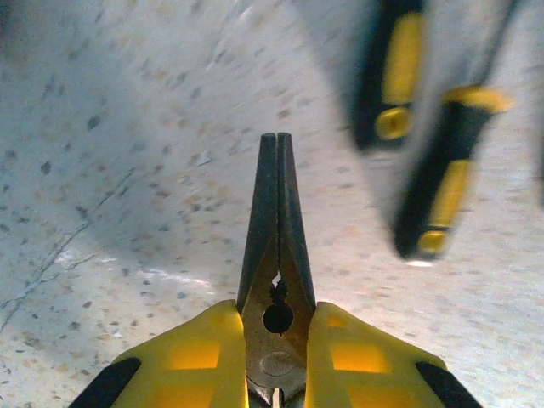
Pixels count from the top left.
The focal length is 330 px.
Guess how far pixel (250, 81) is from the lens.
about 9.6 cm
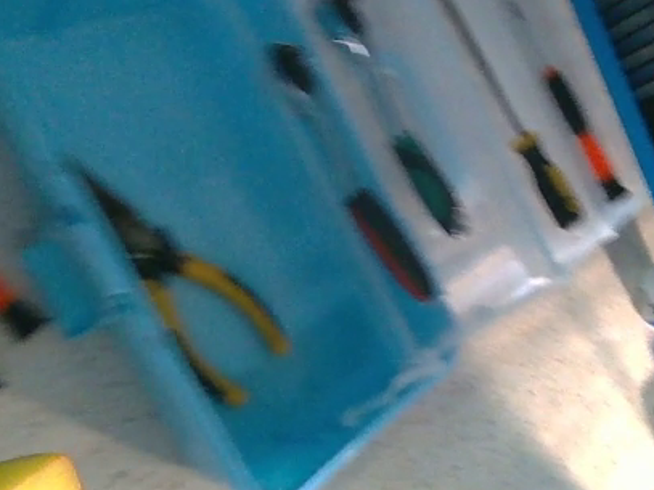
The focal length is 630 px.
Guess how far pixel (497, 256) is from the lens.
about 34.8 cm
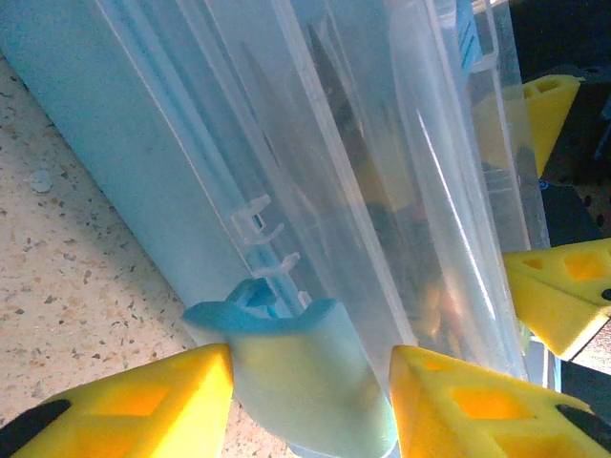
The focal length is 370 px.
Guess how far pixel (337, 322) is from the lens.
about 9.0 cm
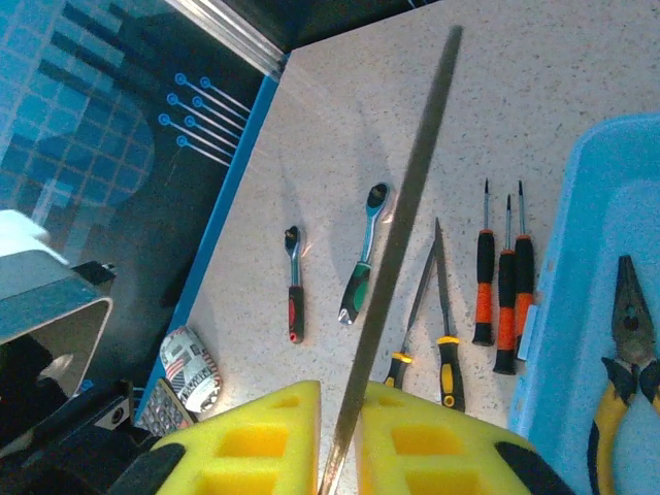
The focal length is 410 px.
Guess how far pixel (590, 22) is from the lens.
about 33.9 cm
